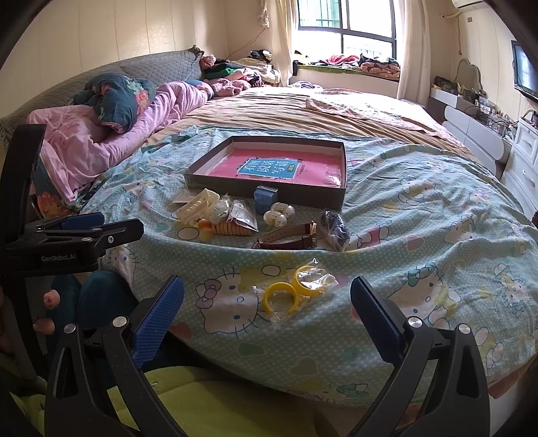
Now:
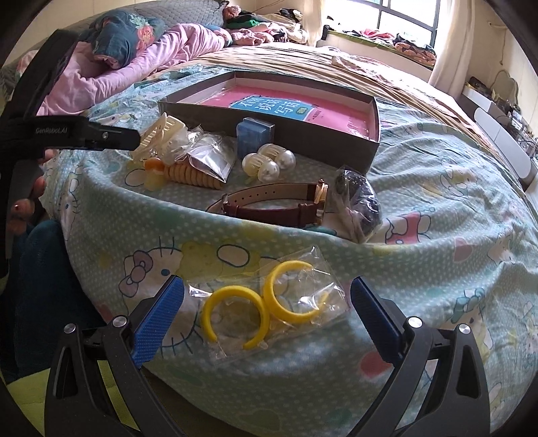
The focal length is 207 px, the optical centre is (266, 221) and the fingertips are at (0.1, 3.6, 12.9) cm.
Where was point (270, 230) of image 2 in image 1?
[289, 253]
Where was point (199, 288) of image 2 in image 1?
[256, 291]
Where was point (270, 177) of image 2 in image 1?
[281, 224]
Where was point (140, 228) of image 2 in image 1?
[207, 265]
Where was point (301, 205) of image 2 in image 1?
[303, 237]
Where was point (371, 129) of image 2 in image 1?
[342, 174]
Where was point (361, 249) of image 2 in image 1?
[340, 254]
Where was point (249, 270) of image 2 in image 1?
[281, 276]
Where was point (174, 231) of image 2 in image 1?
[234, 263]
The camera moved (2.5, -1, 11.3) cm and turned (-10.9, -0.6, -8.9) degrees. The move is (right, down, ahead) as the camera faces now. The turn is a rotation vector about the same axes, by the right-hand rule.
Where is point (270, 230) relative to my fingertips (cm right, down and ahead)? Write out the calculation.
Match in image 1: (289, 253)
Lens distortion: small
Without the rotation = (289, 253) rotated by (10.9, 0.6, 8.9) degrees = (289, 217)
Disparity in x = 289 - 270 = 19 px
Pixels from centre = 289 - 266 = 23 px
Depth = (focal length · move right - pixels from centre · move ahead) / disparity = (207 · 2.5 - 23 · 11.3) / 19 = (517.5 - 259.9) / 19 = 257.6 / 19 = 13.6 cm
Right of the camera = (x - centre x) · depth / focal length = (270 - 266) · 13.6 / 207 = 0.3 cm
Down from the camera = (y - centre y) · depth / focal length = (230 - 221) · 13.6 / 207 = 0.6 cm
From the fingertips = (right, down, depth) - fingertips = (0.3, 0.6, 13.6) - (0.1, 3.6, 12.9) = (0.2, -3.0, 0.7) cm
Would the fingertips close on that exact spot? no
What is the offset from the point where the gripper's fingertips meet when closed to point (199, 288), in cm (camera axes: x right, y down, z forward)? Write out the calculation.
Match in image 1: (256, 291)
Lens distortion: too large to triangulate
Depth ≈ 12.1 cm
Right of the camera ≈ -4.3 cm
Down from the camera ≈ 4.3 cm
From the fingertips = (right, down, depth) - fingertips = (-4.3, 4.3, 12.1) - (0.1, 3.6, 12.9) = (-4.4, 0.7, -0.8) cm
Would the fingertips close on that exact spot? maybe
